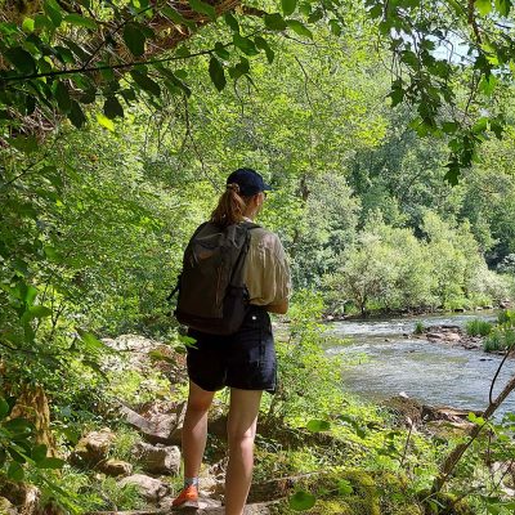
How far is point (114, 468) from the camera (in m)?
4.96
